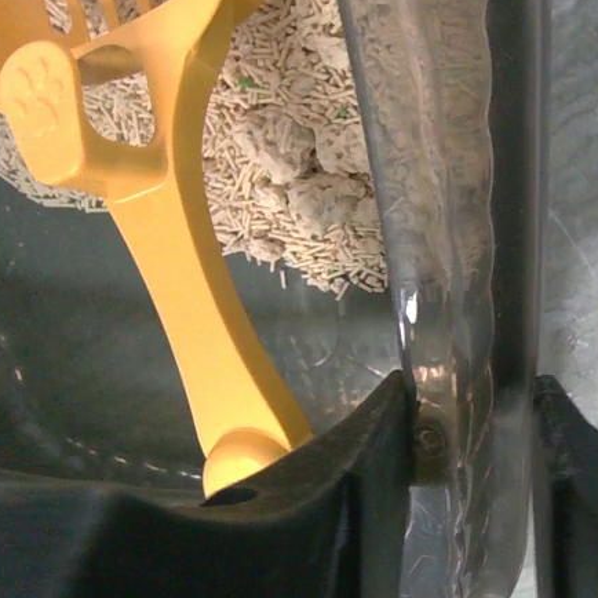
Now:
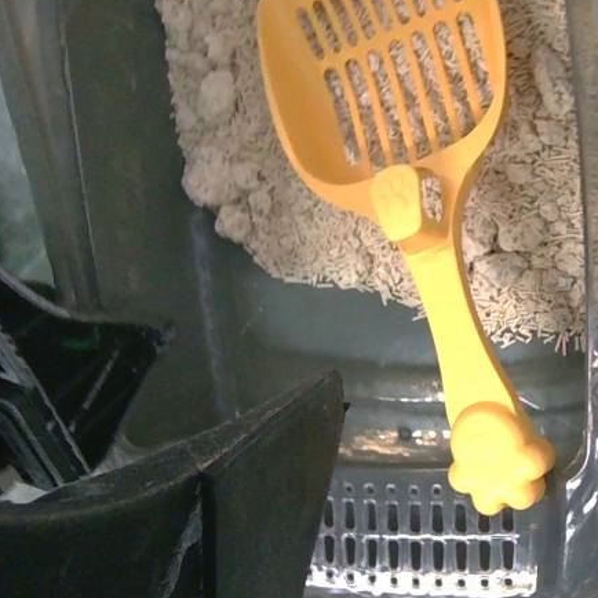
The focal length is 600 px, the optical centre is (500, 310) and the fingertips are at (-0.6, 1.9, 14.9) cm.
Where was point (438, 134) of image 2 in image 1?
out of view
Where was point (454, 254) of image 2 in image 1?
[179, 202]
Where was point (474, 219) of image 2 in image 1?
[278, 125]
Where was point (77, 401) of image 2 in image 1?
out of view
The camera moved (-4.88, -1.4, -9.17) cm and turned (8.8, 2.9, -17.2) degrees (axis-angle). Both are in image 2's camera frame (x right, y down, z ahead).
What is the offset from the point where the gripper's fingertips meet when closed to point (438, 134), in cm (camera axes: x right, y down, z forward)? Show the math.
Same point in image 1: out of view, so can't triangulate
Depth ≈ 26.3 cm
Right of the camera = (x - centre x) · depth / focal length = (438 - 500) · 26.3 / 600 = -2.7 cm
Down from the camera = (y - centre y) · depth / focal length = (134 - 310) · 26.3 / 600 = -7.7 cm
From the fingertips = (right, down, depth) - fingertips = (-2.7, -7.7, 26.3) - (-0.6, 1.9, 14.9) = (-2.1, -9.6, 11.4) cm
Would the fingertips close on that exact spot? no
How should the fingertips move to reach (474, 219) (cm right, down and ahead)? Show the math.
Same point in image 1: (278, 125)
Lens distortion: small
Corrected for the turn = (278, 125) rotated by (-8.8, -2.9, 17.2) degrees = (304, 159)
Disparity in x = 304 - 474 = -170 px
Pixels from centre = 304 - 500 = -196 px
Depth = (focal length · move right - pixels from centre · move ahead) / disparity = (600 · (-4.88) - (-196) · (-9.17)) / (-170) = (-2928 - 1797.32) / (-170) = -4725.32 / (-170) = 27.8 cm
Right of the camera = (x - centre x) · depth / focal length = (474 - 500) · 27.8 / 600 = -1.2 cm
Down from the camera = (y - centre y) · depth / focal length = (219 - 310) · 27.8 / 600 = -4.2 cm
From the fingertips = (right, down, depth) - fingertips = (-1.2, -4.2, 27.8) - (-0.6, 1.9, 14.9) = (-0.6, -6.1, 12.9) cm
Would the fingertips close on that exact spot? no
